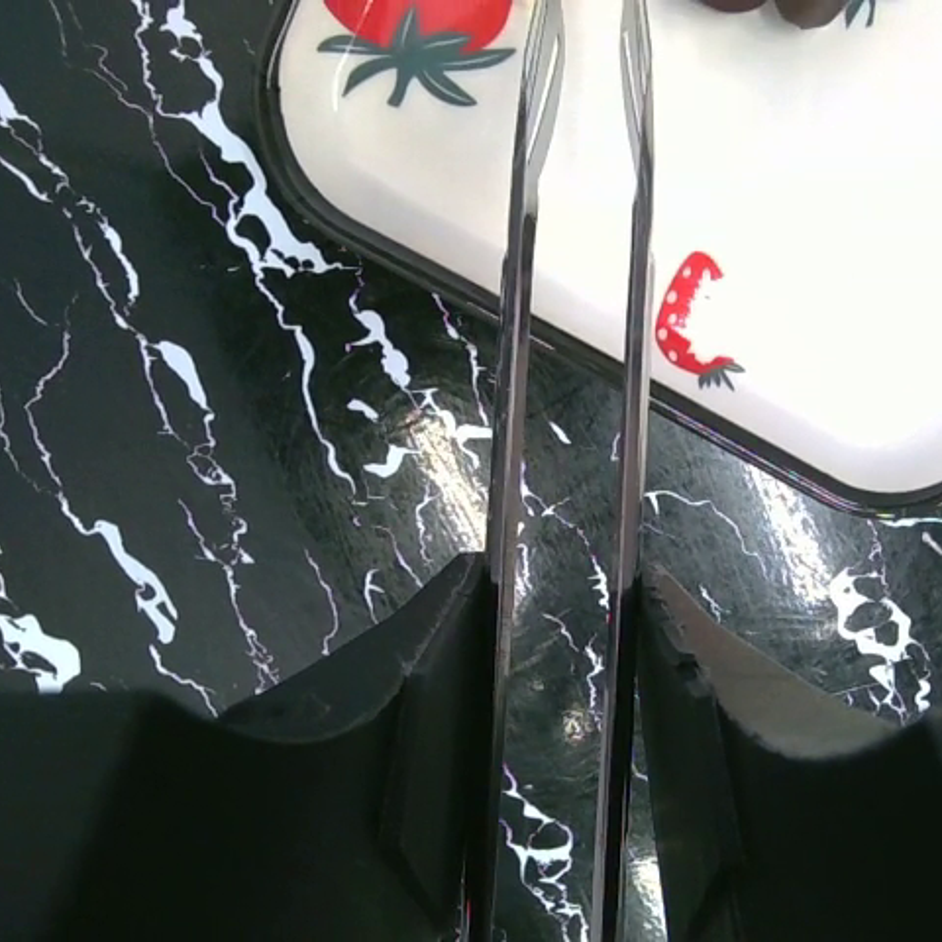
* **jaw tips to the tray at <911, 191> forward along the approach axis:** 146mm.
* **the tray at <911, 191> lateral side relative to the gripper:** Right.
